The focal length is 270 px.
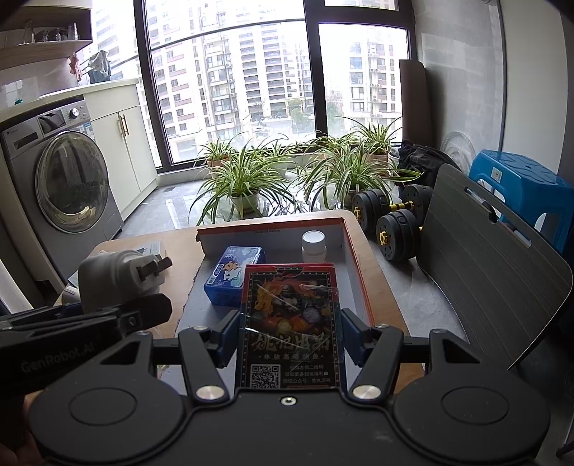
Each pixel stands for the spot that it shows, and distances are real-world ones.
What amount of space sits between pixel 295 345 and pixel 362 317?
16.6 centimetres

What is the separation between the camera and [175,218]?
1.419 m

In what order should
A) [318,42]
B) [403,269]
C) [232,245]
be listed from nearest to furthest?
[232,245], [403,269], [318,42]

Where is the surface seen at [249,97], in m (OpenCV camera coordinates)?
(-0.275, -1.070, 1.620)

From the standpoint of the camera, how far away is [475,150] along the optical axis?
1.040m

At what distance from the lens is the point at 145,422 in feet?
0.136

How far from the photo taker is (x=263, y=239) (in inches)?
15.59

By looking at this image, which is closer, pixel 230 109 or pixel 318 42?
pixel 318 42

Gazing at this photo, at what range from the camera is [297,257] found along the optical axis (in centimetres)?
38.5

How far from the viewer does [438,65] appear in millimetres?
1135

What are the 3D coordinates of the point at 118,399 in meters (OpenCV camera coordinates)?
(-0.040, 0.035, 0.046)

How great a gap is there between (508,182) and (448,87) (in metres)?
1.065

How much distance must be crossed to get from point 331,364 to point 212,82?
1963 mm

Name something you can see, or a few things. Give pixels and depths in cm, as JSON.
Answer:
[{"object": "grey chair", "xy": [495, 258], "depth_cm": 51.2}, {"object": "vaporizer", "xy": [115, 280], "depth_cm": 12.9}, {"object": "red card pack", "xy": [291, 305], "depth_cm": 13.8}, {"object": "blue tin", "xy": [233, 276], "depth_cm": 32.5}, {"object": "small white bottle", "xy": [313, 245], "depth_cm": 32.9}]

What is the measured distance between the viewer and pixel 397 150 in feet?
4.591

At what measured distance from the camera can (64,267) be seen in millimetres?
882

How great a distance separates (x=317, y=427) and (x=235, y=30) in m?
2.028

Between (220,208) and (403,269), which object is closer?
(403,269)
